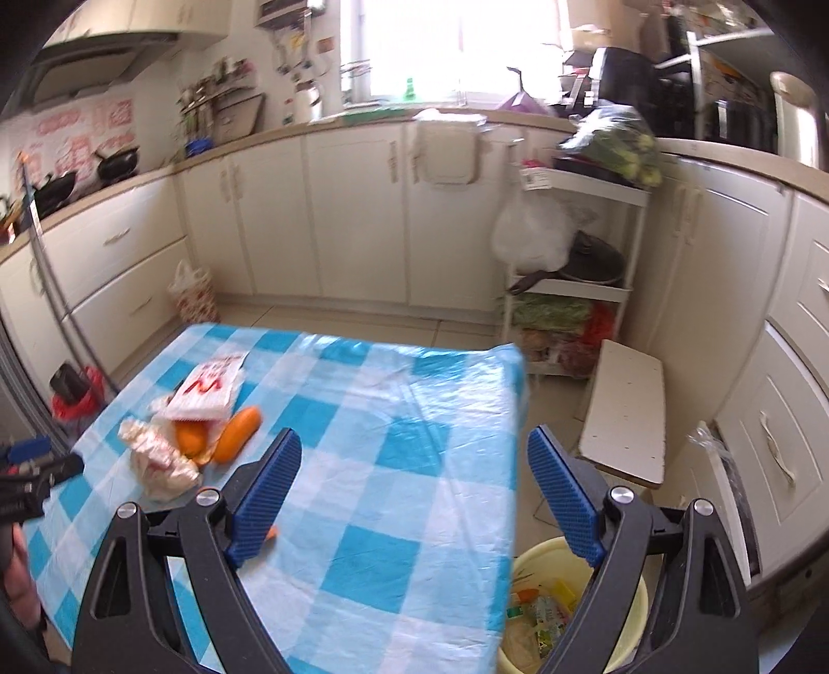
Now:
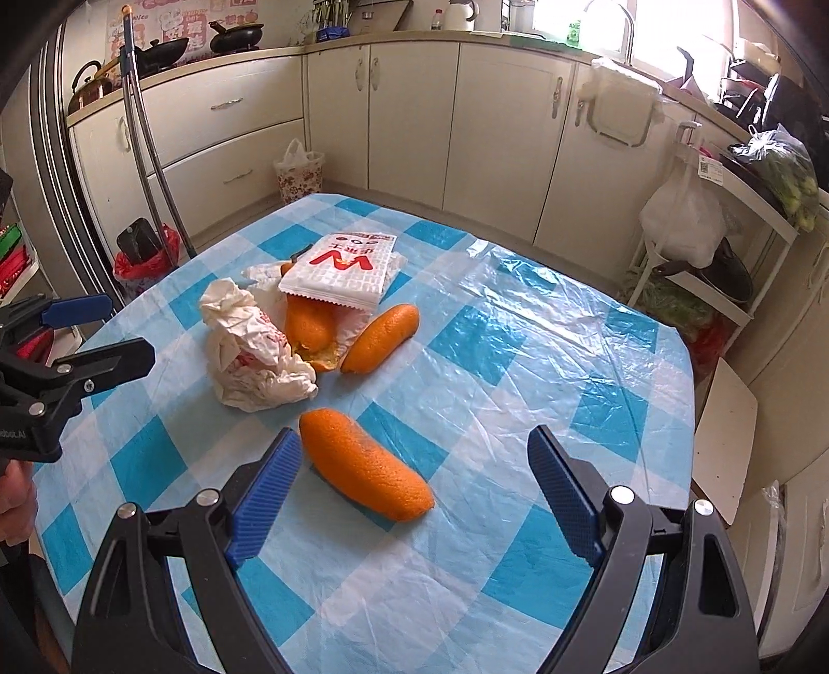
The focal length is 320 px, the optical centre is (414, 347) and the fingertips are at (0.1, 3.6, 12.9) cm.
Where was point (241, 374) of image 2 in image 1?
[155, 477]
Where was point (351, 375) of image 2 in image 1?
[222, 464]
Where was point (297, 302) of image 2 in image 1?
[178, 423]
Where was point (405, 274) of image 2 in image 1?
[251, 383]
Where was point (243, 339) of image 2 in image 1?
[145, 454]
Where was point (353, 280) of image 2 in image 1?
[209, 399]
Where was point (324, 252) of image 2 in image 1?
[193, 382]
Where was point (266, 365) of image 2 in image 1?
[165, 467]
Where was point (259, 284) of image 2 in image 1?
[159, 414]
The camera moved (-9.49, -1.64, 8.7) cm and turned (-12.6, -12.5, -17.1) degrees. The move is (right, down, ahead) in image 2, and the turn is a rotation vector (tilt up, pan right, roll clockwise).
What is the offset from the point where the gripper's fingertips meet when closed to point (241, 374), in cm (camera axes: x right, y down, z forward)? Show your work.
Match in image 1: (155, 477)
Lens distortion: too large to triangulate
Estimated depth ≈ 16.3 cm
Right of the camera ≈ -9.9 cm
Down from the camera ≈ 1.5 cm
Offset = (right, down, depth) - fingertips = (-9.9, 1.5, 16.3) - (0.1, 3.6, 12.9) = (-10.0, -2.1, 3.4) cm
Would closing now pinch that exact spot? no
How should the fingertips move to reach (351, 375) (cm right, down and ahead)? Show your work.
Match in image 1: (222, 464)
Lens distortion: too large to triangulate
Estimated depth ≈ 20.3 cm
Right of the camera = (x - centre x) * depth / focal length = (351 - 414) * 20.3 / 320 = -4.0 cm
Down from the camera = (y - centre y) * depth / focal length = (375 - 347) * 20.3 / 320 = 1.8 cm
Offset = (right, down, depth) - fingertips = (-4.0, 1.8, 20.3) - (0.1, 3.6, 12.9) = (-4.1, -1.8, 7.4) cm
Would closing now pinch that exact spot? no
